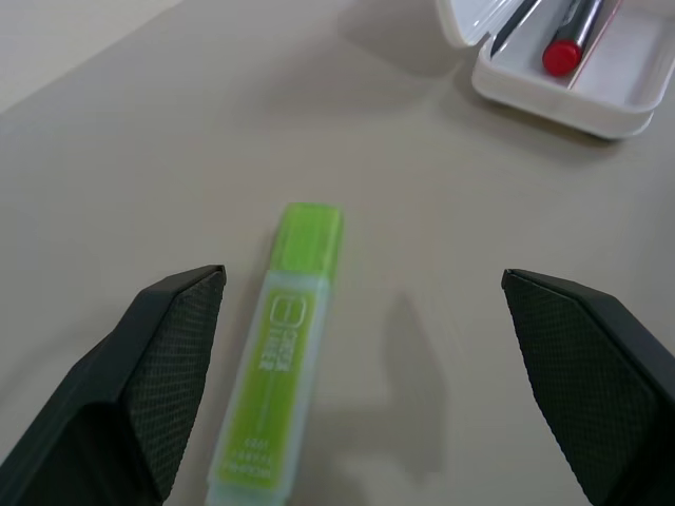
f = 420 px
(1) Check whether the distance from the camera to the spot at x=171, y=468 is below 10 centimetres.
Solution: yes
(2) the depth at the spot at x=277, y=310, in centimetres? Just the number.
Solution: 15.1
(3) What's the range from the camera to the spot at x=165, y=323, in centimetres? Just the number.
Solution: 6.8
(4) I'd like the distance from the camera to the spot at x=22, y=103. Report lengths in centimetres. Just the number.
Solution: 26.6
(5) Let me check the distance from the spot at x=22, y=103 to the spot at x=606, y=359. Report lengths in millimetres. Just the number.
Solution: 338
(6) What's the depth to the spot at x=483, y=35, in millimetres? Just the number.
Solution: 219
